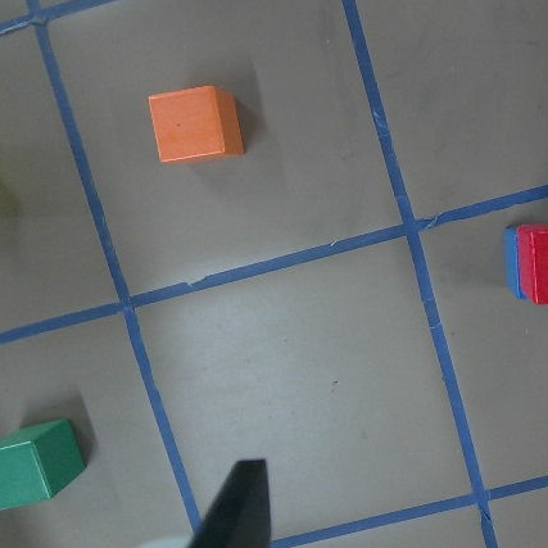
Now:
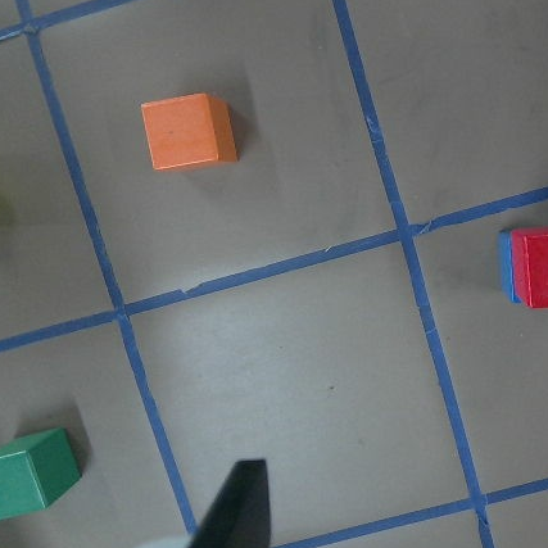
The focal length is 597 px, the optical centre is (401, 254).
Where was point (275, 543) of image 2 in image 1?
[276, 537]
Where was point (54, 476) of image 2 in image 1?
[59, 467]
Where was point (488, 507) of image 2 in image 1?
[491, 503]
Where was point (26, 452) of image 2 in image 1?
[30, 442]
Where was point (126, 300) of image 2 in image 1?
[131, 293]
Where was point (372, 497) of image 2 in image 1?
[375, 491]
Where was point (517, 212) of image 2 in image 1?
[524, 208]
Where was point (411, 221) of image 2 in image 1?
[417, 216]
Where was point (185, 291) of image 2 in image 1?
[191, 284]
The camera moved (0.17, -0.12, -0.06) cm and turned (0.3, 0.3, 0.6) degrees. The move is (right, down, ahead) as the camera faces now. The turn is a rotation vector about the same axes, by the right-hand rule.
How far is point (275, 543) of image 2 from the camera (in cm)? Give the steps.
In image 1: (276, 537)
Lens distortion: small
With the camera's turn undone = (276, 537) rotated by (-0.3, -0.3, -0.6) degrees = (275, 542)
Parallax in y = 542 - 543 = -1 px, too small to triangulate
Depth by eye ≈ 51.9 cm
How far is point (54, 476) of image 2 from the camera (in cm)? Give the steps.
In image 1: (59, 467)
Lens distortion: small
With the camera's turn undone = (59, 467) rotated by (-0.3, -0.3, -0.6) degrees = (56, 475)
Parallax in x = 56 - 54 = 2 px, too small to triangulate
Depth by eye ≈ 48.2 cm
